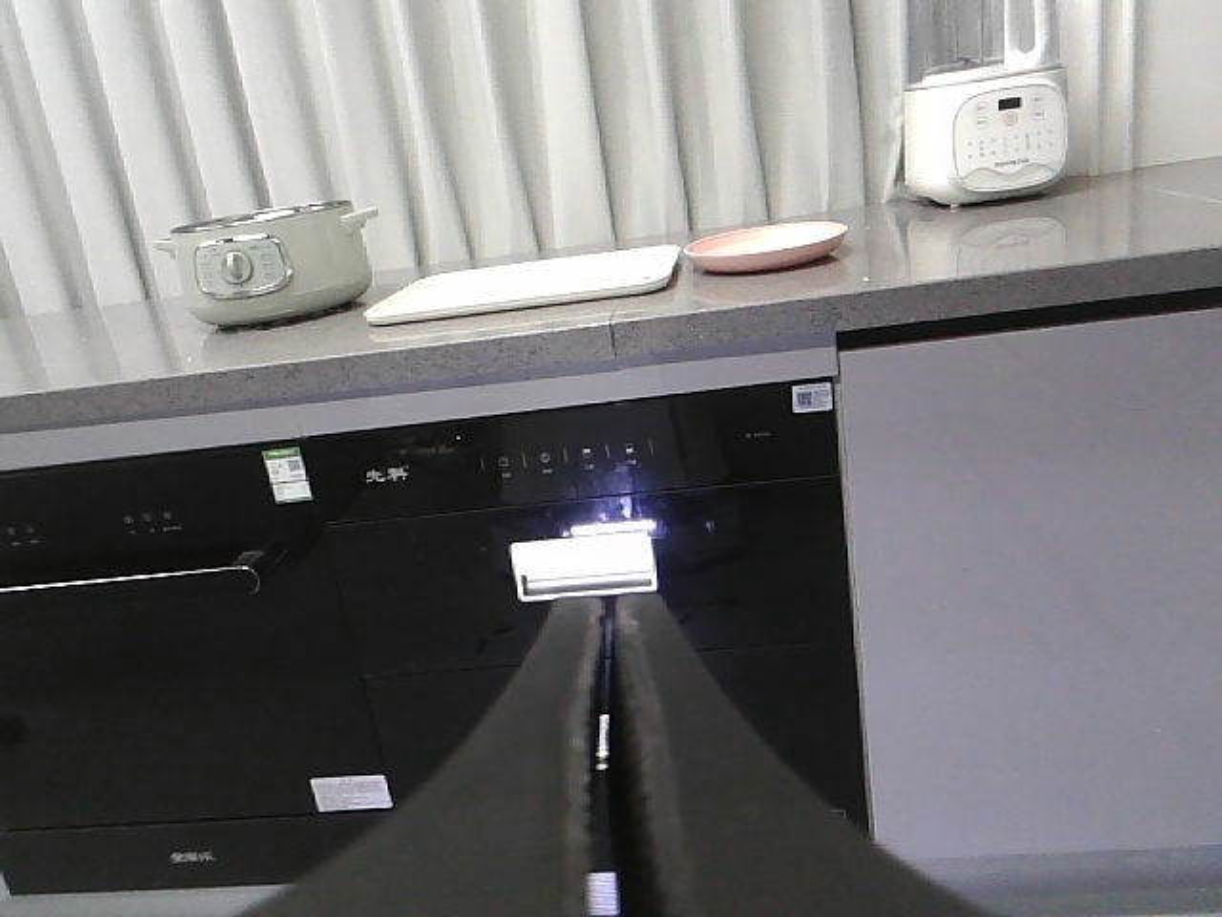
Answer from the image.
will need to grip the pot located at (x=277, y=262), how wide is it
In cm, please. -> About 13.9 centimeters.
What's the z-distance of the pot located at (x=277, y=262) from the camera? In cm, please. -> About 119.8 centimeters.
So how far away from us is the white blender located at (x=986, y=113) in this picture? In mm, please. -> About 1262 millimeters.
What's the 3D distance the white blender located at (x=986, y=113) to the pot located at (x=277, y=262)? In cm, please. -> About 94.3 centimeters.
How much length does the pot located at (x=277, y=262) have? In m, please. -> About 0.233 meters.
